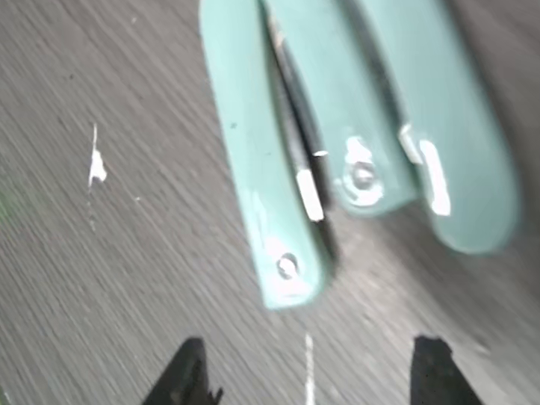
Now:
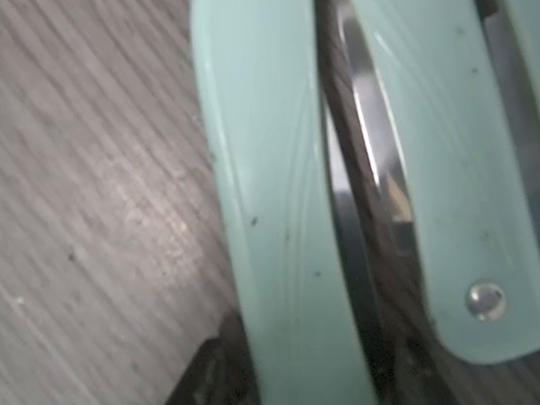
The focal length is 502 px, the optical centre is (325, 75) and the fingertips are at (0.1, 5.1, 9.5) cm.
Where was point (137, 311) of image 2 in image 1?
[190, 196]
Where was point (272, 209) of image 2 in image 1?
[243, 118]
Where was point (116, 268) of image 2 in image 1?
[178, 173]
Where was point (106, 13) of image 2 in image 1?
[161, 33]
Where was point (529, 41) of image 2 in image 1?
out of view
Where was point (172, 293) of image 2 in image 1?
[204, 182]
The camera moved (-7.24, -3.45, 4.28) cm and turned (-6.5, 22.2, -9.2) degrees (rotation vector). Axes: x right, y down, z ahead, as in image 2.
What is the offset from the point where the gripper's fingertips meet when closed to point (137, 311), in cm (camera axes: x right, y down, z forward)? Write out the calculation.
Match in image 1: (190, 196)
Lens distortion: small
Without the rotation = (190, 196) rotated by (6.5, -22.2, 9.2) degrees = (-68, 111)
Disparity in x = -68 - 137 = -205 px
Pixels from centre = -68 - 325 = -393 px
Depth = (focal length * move right - pixels from centre * move ahead) / disparity = (502 * (-7.24) - (-393) * 4.28) / (-205) = (-3634.48 - (-1682.04)) / (-205) = -1952.44 / (-205) = 9.5 cm
Right of the camera: about -3.5 cm
Down from the camera: about 4.2 cm
From the fingertips = (right, down, depth) - fingertips = (-3.5, 4.2, 9.5) - (0.1, 5.1, 9.5) = (-3.6, -0.9, 0.0) cm
Is that point where the fingertips would close? maybe
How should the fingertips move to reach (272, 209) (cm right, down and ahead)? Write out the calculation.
Match in image 1: (243, 118)
Lens distortion: small
Without the rotation = (243, 118) rotated by (6.5, -22.2, 9.2) degrees = (17, 29)
Disparity in x = 17 - 272 = -255 px
Pixels from centre = 17 - 325 = -308 px
Depth = (focal length * move right - pixels from centre * move ahead) / disparity = (502 * (-7.24) - (-308) * 4.28) / (-255) = (-3634.48 - (-1318.24)) / (-255) = -2316.24 / (-255) = 9.1 cm
Right of the camera = (x - centre x) * depth / focal length = (272 - 325) * 9.1 / 502 = -1.0 cm
Down from the camera = (y - centre y) * depth / focal length = (209 - 75) * 9.1 / 502 = 2.4 cm
From the fingertips = (right, down, depth) - fingertips = (-1.0, 2.4, 9.1) - (0.1, 5.1, 9.5) = (-1.1, -2.7, -0.4) cm
Is that point where the fingertips would close? no
